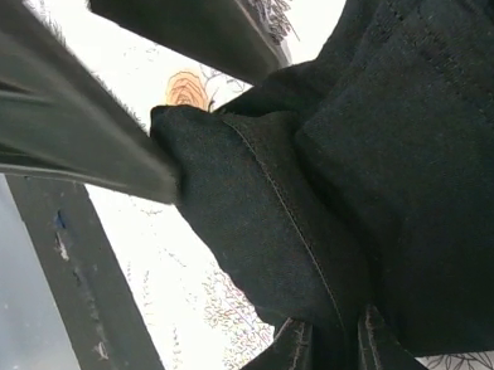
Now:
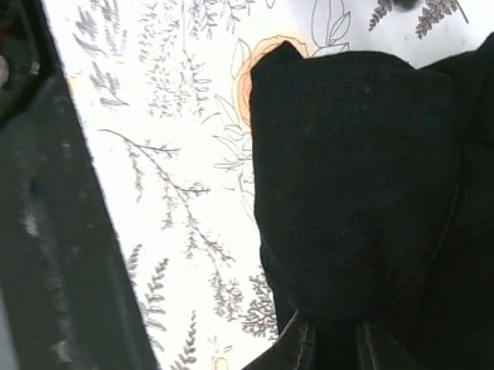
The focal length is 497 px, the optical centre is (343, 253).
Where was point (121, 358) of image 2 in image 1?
[137, 353]
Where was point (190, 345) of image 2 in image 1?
[175, 340]
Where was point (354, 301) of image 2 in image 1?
moved
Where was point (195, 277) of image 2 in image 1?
[168, 284]
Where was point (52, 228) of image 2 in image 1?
[77, 252]
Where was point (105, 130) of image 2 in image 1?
hidden
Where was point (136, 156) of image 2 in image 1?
hidden
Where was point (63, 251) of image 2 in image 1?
[87, 270]
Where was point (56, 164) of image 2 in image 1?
[68, 199]
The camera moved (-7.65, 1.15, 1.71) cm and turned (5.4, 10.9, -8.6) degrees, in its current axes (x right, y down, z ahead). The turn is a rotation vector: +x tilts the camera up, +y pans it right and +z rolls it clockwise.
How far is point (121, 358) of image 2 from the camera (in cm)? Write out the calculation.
In image 1: (137, 353)
Lens distortion: small
Without the rotation = (137, 353) rotated by (-5.4, -10.9, 8.6) degrees = (-10, 373)
Disparity in x = -10 − 121 = -131 px
Pixels from centre = -10 − 343 = -353 px
Depth = (focal length × move right − pixels from centre × move ahead) ÷ disparity = (497 × (-7.65) − (-353) × 1.71) ÷ (-131) = (-3802.05 − (-603.63)) ÷ (-131) = -3198.42 ÷ (-131) = 24.4 cm
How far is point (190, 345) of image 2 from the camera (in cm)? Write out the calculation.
In image 1: (175, 340)
Lens distortion: small
Without the rotation = (175, 340) rotated by (-5.4, -10.9, 8.6) degrees = (40, 363)
Disparity in x = 40 − 190 = -150 px
Pixels from centre = 40 − 343 = -303 px
Depth = (focal length × move right − pixels from centre × move ahead) ÷ disparity = (497 × (-7.65) − (-303) × 1.71) ÷ (-150) = (-3802.05 − (-518.13)) ÷ (-150) = -3283.92 ÷ (-150) = 21.9 cm
